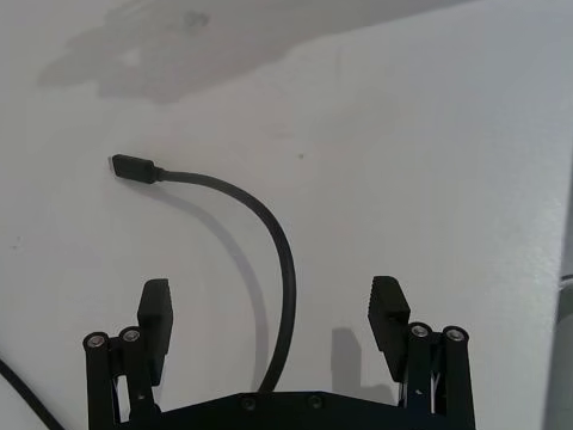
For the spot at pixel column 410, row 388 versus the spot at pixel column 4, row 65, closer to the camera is the spot at pixel column 410, row 388.
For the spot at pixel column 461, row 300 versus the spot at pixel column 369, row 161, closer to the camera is the spot at pixel column 461, row 300.
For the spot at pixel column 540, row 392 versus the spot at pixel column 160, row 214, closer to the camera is the spot at pixel column 540, row 392.
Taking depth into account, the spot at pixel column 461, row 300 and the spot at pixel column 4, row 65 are 30 cm apart.
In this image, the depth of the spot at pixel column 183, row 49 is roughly 29 cm.
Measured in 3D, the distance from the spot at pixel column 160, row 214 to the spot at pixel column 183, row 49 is 12 cm.
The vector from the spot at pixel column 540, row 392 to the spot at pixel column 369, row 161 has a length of 12 cm.
